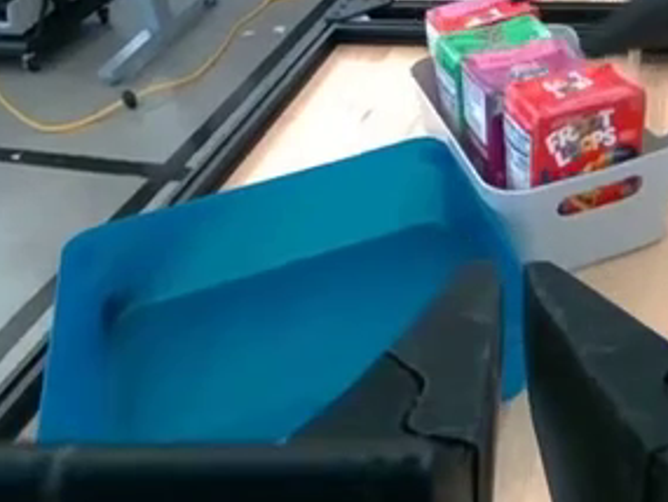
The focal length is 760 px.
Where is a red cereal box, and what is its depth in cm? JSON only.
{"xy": [573, 111], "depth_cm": 43.1}
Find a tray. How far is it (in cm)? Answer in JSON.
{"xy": [240, 294], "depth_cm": 51.9}
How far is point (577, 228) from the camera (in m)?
0.47
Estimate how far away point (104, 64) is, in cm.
284.0
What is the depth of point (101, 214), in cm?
207.8
